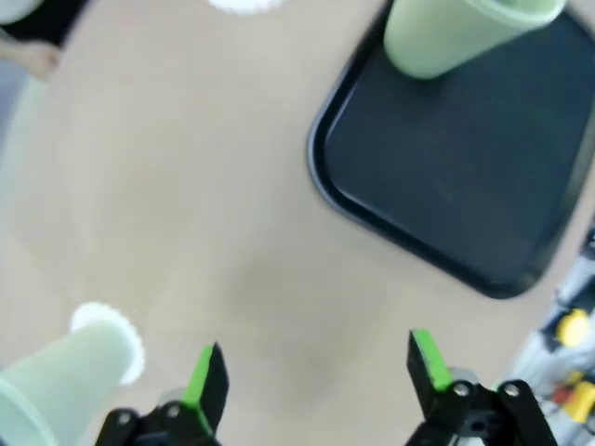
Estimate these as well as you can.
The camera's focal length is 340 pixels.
### How far away does point x=543, y=405 sit from the point where this was shot?
About 0.408 m.

### Taking point x=200, y=428 as the closer one, how much farther is point x=182, y=144?
About 0.194 m.

### What is the distance between the camera and point x=383, y=370?
About 0.303 m.

### Let me know the depth of point x=316, y=80.
About 0.269 m.

### Where along the depth axis is point x=56, y=202, counting from the camera?
About 0.293 m.

### Let me know the depth of point x=236, y=253.
About 0.291 m.

